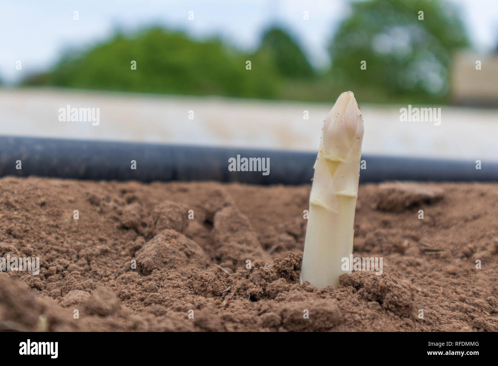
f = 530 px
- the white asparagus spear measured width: 1.9 cm
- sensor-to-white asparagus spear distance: 22.5 cm
